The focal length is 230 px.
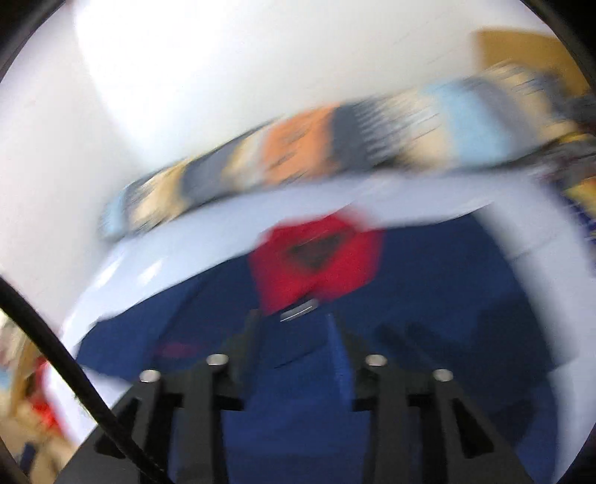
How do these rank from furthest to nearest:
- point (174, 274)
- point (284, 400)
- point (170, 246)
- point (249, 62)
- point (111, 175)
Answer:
point (111, 175) → point (249, 62) → point (170, 246) → point (174, 274) → point (284, 400)

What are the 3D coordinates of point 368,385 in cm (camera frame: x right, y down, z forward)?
(2.4, 4.3, 6.5)

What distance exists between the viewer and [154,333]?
322mm

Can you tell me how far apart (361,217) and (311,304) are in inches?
7.47

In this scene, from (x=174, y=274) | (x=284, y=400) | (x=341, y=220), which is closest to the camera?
(x=284, y=400)

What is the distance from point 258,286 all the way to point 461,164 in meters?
0.454

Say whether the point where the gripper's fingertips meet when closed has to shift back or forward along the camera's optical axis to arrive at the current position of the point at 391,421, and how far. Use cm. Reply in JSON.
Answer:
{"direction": "back", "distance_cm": 8.3}

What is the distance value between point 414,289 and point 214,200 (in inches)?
24.32

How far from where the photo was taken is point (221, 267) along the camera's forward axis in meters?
0.390

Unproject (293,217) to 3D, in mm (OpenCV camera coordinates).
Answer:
(-1, -73, 447)

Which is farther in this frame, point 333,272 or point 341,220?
point 341,220

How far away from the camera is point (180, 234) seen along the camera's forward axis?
59.5 cm

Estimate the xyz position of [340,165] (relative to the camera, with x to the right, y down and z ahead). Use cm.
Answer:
(10.0, -19.5, 46.7)

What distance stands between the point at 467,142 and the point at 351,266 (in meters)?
0.365

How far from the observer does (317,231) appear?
0.362 m

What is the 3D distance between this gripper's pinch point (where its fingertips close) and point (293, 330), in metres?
0.137

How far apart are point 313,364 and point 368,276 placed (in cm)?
12.5

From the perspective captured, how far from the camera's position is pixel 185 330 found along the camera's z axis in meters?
0.309

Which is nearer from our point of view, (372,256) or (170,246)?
(372,256)

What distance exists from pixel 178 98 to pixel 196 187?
708 mm

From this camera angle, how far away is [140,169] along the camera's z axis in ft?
3.731

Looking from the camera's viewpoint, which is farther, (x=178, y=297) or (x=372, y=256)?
(x=178, y=297)

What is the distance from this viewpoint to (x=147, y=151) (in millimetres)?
1100

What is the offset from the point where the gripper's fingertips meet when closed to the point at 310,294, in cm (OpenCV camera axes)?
(1.9, 1.2, 15.6)

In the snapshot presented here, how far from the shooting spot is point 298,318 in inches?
10.46

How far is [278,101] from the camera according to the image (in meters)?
0.865

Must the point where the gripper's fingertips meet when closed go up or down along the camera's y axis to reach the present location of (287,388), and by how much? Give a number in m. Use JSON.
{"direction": "down", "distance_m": 0.099}
